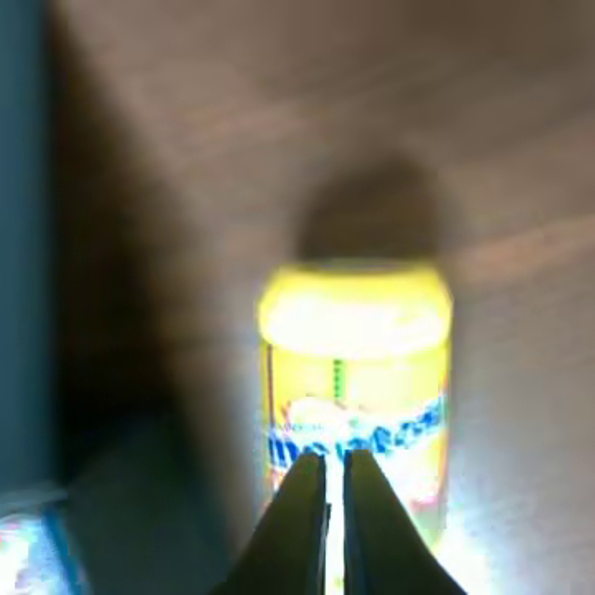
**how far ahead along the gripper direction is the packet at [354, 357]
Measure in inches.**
~2.2 in

